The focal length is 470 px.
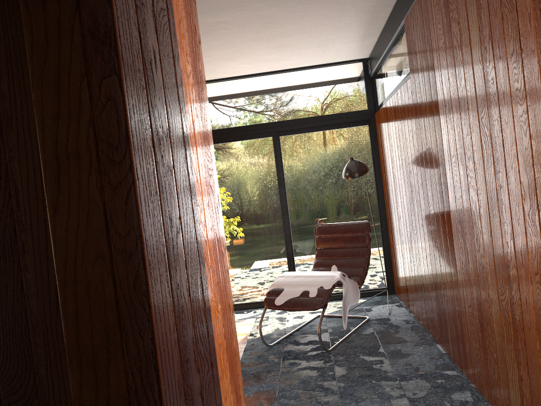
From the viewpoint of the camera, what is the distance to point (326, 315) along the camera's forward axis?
455 cm

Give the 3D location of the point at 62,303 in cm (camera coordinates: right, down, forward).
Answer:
(-34, 16, 76)

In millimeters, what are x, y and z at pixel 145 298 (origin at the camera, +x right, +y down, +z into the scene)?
(-201, 153, 754)

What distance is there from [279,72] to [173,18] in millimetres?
4124

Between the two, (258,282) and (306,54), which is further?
(258,282)

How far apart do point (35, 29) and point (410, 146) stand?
3.22m

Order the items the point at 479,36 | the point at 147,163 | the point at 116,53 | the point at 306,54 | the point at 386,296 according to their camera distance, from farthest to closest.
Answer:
1. the point at 386,296
2. the point at 306,54
3. the point at 479,36
4. the point at 147,163
5. the point at 116,53

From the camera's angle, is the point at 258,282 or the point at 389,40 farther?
the point at 258,282

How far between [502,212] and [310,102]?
332 centimetres

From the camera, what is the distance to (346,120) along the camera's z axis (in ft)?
16.7

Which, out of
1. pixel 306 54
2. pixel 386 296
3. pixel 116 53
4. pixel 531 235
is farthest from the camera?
pixel 386 296

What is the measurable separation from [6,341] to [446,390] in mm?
2341

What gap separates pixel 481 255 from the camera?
237cm

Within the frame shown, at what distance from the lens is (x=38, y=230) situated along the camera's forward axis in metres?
1.38

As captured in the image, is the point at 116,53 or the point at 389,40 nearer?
the point at 116,53

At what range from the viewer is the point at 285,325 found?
4.44 m

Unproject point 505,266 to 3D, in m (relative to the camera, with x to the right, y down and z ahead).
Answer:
(1.05, 0.28, 2.09)

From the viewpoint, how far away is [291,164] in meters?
5.20

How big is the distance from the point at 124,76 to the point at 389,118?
12.5 ft

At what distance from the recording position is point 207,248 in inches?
47.7

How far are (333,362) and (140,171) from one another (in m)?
2.93

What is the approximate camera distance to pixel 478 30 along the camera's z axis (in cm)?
208

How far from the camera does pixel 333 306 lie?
4.92 metres
